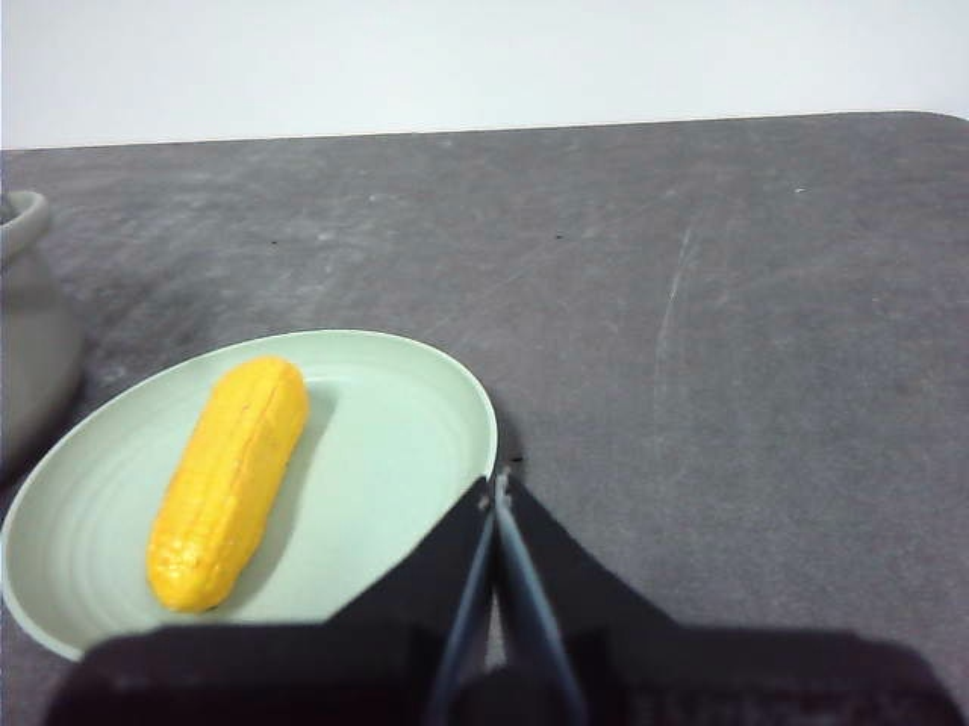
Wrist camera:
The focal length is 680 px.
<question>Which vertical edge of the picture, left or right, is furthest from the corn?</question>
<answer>right</answer>
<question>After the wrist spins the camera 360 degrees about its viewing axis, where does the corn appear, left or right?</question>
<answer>left</answer>
